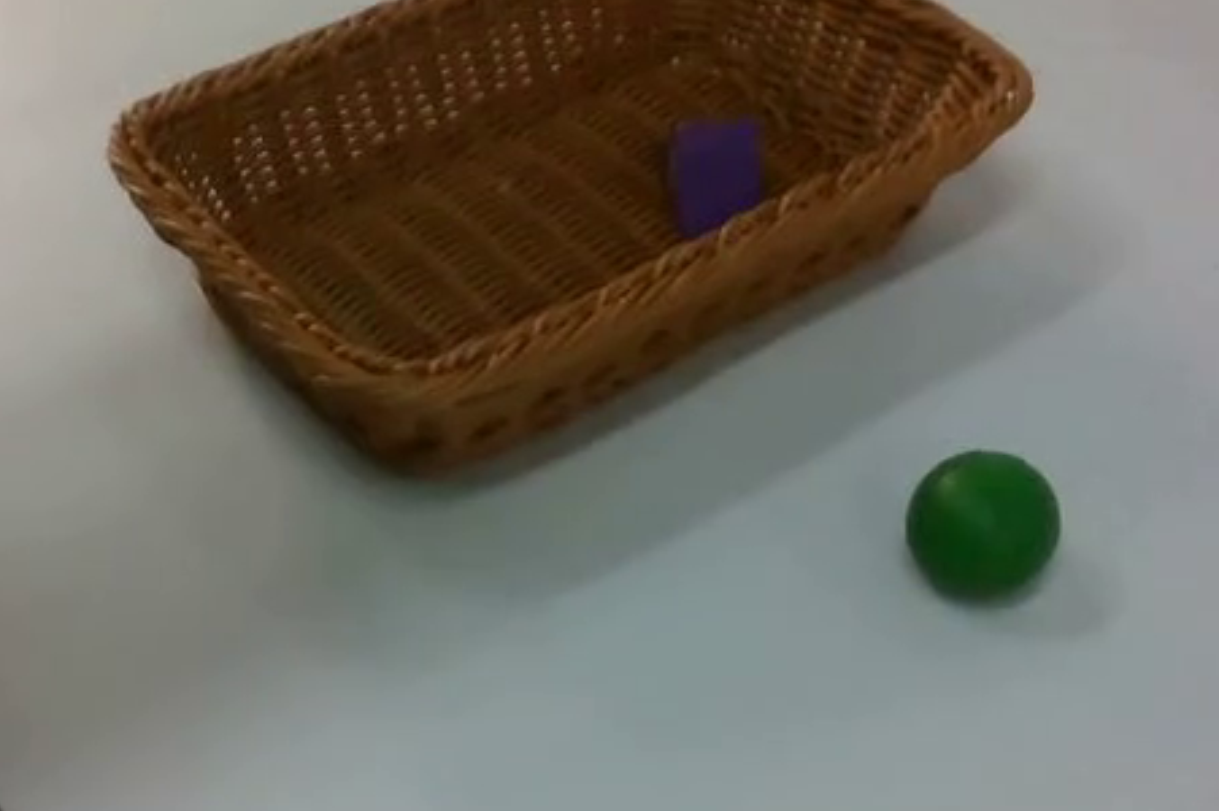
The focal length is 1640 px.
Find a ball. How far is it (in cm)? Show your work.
Pixel: (979, 517)
Edge pixels: (982, 452), (982, 598)
Size in the image = 598 − 452 = 146 px
Real size ≈ 4.4 cm
Distance = focal length × real size / size in the image = 1640 × 4.4 / 146 = 49.4 cm
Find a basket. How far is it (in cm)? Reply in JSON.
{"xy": [414, 206], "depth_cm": 64.3}
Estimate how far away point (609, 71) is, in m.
0.70
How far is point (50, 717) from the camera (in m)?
0.49
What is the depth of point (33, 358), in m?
0.60
